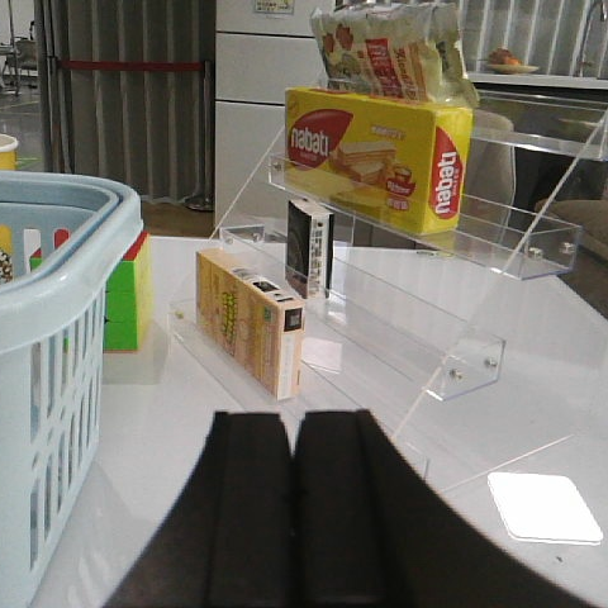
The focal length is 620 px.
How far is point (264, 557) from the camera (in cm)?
7.5
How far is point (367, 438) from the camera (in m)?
0.101
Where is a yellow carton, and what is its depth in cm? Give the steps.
Location: (381, 157)
Edges: (366, 213), (380, 98)
Size in pixels = √((380 − 366)² + (213 − 98)²) = 116 px
Physical size ≈ 9.0 cm
Depth = focal length × physical size / size in pixels = 620 × 9.0 / 116 = 48.1 cm
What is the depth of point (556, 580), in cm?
35.3
